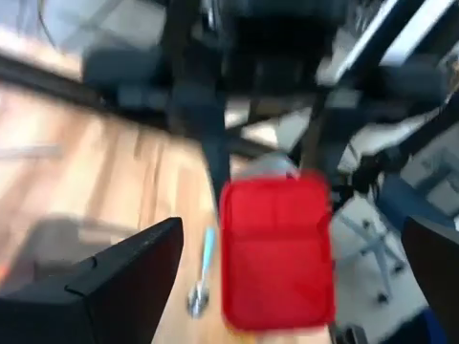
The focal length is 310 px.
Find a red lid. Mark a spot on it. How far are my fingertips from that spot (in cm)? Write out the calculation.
Where the fingertips would meet: at (294, 229), depth ≈ 11.0 cm
Red lid: at (274, 250), depth ≈ 12.9 cm
Forward = object depth − fingertip depth = 12.9 − 11.0 = 1.9 cm
Right of the fingertips ≈ -0.6 cm
Down from the fingertips ≈ 1.2 cm
Straight-line distance = √(forward² + right² + down²) = √(1.9² + (-0.6)² + 1.2²) = 2.3 cm
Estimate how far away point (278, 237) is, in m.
0.130
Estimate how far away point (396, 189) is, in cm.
185.0
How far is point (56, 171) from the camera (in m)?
0.481
